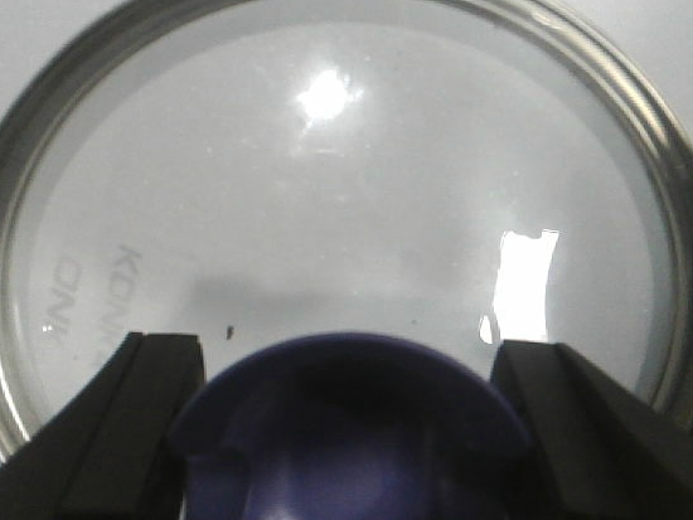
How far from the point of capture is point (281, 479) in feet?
0.338

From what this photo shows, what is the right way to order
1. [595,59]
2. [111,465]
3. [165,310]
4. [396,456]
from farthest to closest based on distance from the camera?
1. [165,310]
2. [595,59]
3. [396,456]
4. [111,465]

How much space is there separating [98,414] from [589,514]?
2.56 inches

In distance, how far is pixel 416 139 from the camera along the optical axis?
0.445 feet

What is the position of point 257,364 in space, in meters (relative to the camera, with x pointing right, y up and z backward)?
(-0.013, -0.016, -0.093)

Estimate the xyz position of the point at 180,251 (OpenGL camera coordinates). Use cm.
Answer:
(-3.8, 0.2, -14.3)

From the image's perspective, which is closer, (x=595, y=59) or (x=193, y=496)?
(x=193, y=496)

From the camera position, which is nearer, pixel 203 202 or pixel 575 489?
pixel 575 489

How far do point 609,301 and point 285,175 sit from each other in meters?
0.082

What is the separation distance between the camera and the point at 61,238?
0.141 meters

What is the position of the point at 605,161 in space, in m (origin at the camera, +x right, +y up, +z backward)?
(0.057, 0.022, -0.136)

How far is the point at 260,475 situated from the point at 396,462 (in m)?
0.022

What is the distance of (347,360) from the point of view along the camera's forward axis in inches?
3.86

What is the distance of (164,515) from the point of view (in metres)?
0.086

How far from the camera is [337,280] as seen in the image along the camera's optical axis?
0.147 meters

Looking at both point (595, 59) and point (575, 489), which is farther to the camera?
point (595, 59)

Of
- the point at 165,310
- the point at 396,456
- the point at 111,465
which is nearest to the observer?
the point at 111,465

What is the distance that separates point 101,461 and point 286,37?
0.291 feet

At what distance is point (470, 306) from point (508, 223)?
2.2cm

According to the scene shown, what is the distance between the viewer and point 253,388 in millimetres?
96

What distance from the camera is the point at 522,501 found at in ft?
0.297

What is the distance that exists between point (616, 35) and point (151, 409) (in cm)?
11.2

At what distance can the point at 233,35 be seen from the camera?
5.02 inches
